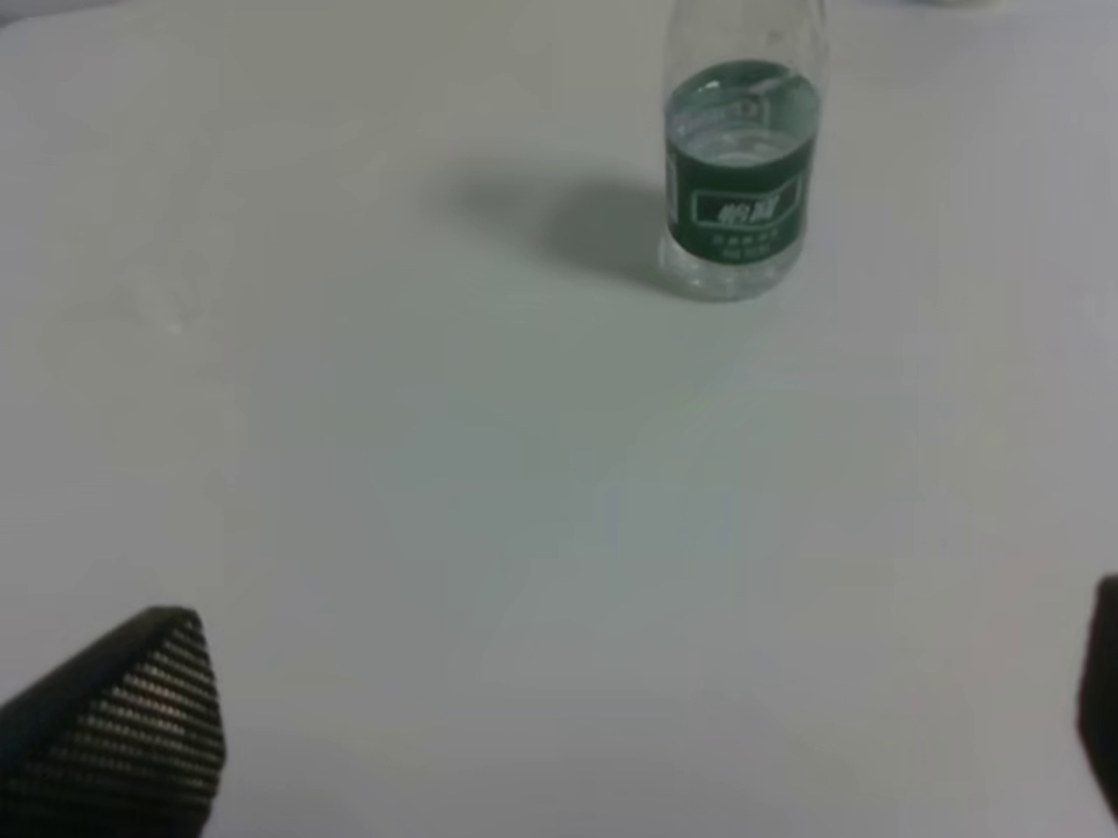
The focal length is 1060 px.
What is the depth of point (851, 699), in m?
0.337
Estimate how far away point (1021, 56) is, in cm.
53.8
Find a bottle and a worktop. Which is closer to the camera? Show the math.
Bottle: at (741, 175), depth ≈ 39.3 cm
Worktop: at (350, 437), depth ≈ 43.6 cm
Depths: 39.3 < 43.6
Closer to the camera: bottle
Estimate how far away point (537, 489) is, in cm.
40.7
